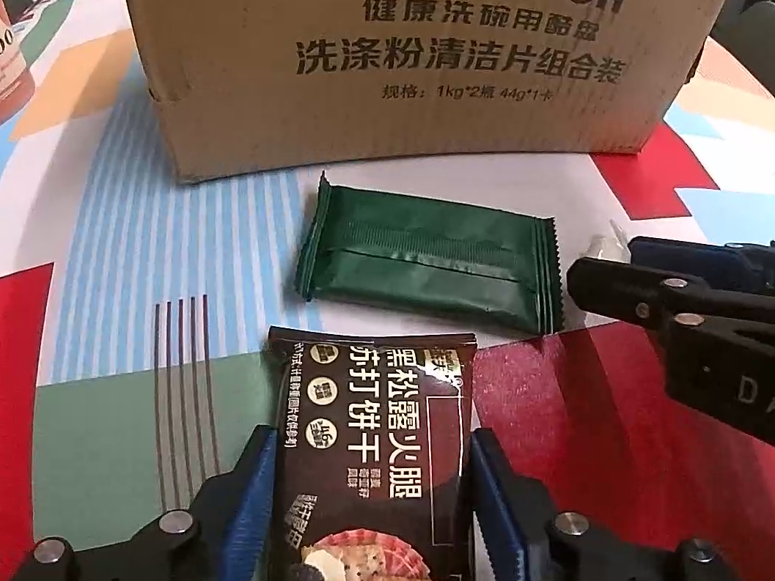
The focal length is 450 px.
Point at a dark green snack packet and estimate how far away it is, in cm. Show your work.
Position in the image: (429, 266)
Opposite edges: (303, 237), (561, 282)
Span in pixels = sqrt((561 - 303)^2 + (282 - 237)^2) = 262 px
Actual span ≈ 9.2 cm
Distance = focal length * actual span / span in pixels = 450 * 9.2 / 262 = 15.8 cm
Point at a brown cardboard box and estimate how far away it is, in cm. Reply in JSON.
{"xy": [414, 1], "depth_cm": 11.8}
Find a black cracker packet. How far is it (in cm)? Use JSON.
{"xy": [374, 529], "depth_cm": 10.1}
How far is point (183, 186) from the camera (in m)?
0.174
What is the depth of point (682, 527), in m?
0.117
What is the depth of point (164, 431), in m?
0.126
